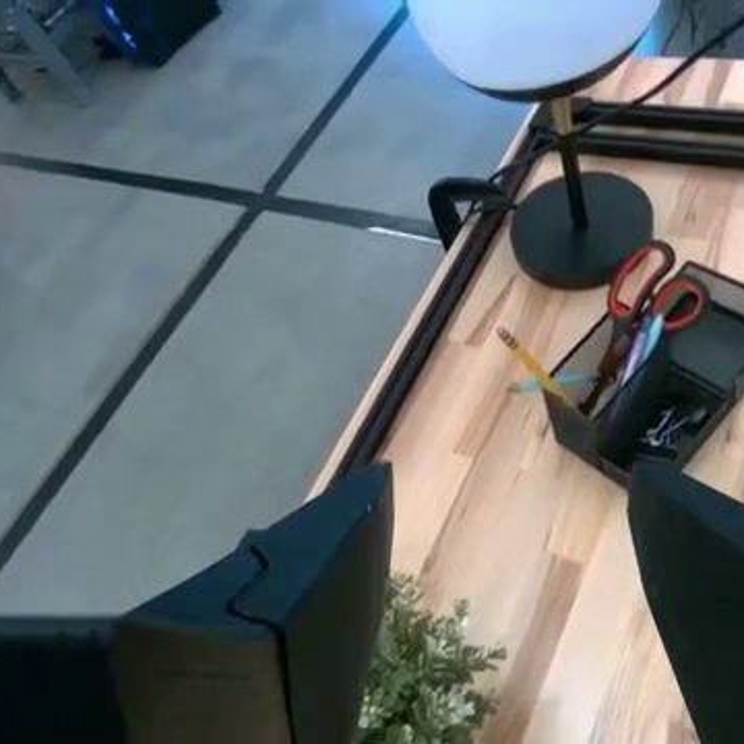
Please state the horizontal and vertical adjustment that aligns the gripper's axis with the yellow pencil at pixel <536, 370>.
right by 5.0 cm / down by 11.2 cm

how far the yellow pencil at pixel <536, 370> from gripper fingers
40.0 cm

